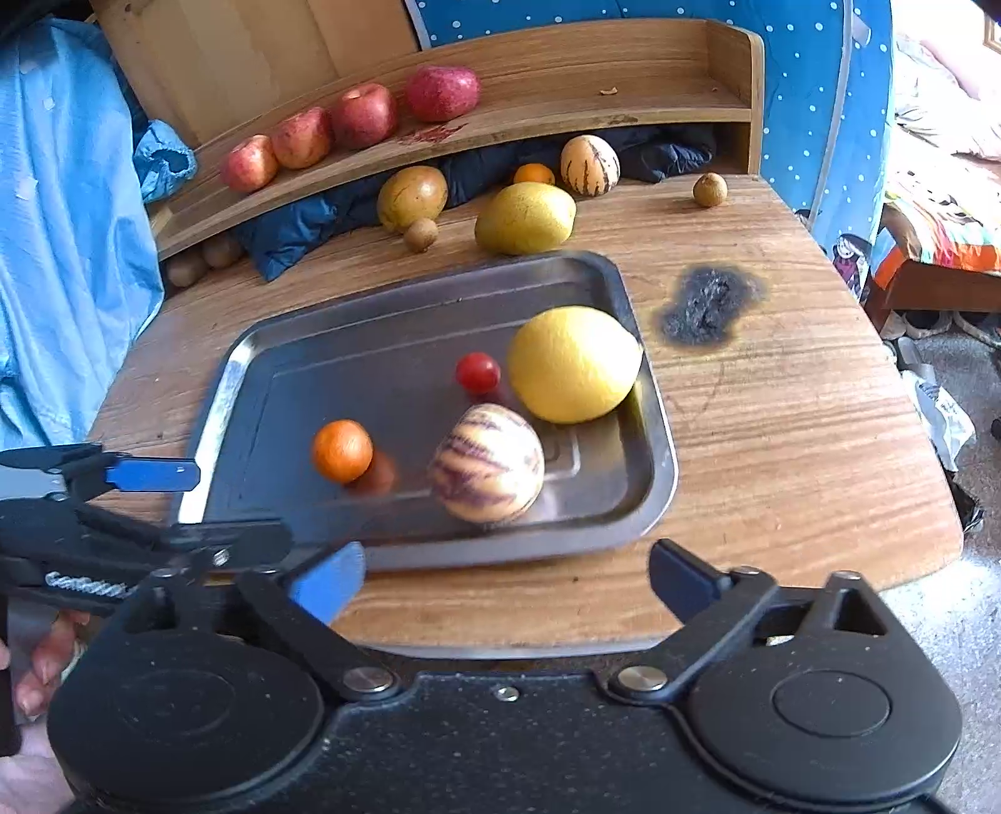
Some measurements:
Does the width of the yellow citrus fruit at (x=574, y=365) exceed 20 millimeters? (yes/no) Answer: yes
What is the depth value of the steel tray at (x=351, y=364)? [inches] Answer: Estimated at 11.8 inches.
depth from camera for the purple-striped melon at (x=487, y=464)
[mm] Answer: I'd estimate 185 millimeters.
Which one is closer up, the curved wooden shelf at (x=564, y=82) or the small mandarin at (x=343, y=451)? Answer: The small mandarin is closer.
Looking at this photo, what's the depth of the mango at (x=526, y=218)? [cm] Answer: Close to 28.8 centimeters.
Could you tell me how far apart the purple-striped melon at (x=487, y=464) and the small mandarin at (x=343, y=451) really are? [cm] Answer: Somewhere around 9.0 centimeters.
